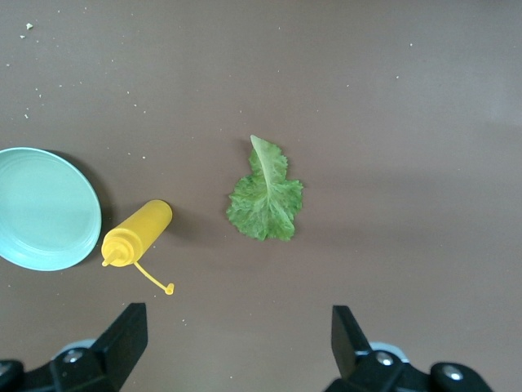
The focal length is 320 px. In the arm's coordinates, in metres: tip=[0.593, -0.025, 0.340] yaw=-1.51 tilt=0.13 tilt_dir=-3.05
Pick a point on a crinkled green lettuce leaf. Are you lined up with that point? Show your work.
Crinkled green lettuce leaf: pixel (266, 196)
Going straight down, the gripper lands at: (252, 184)
Offset right in the image ≈ 0.020 m
Offset up in the image ≈ -0.016 m
Image right, in the arm's axes = (cos(yaw), sin(yaw)) = (cos(-1.51), sin(-1.51)) = (0.061, -0.998)
Image up, in the arm's axes = (-sin(yaw), cos(yaw)) = (0.998, 0.061)
Move = offset right × image right + offset up × image up = 0.020 × (0.061, -0.998) + (-0.016) × (0.998, 0.061) = (-0.015, -0.021) m
Target = tip + move = (0.593, -0.025) + (-0.015, -0.021) = (0.578, -0.046) m
Distance to move = √((-0.015)² + (-0.021)²) = 0.026 m
Lined up (within 0.02 m)? 0.026 ≥ 0.02, so no
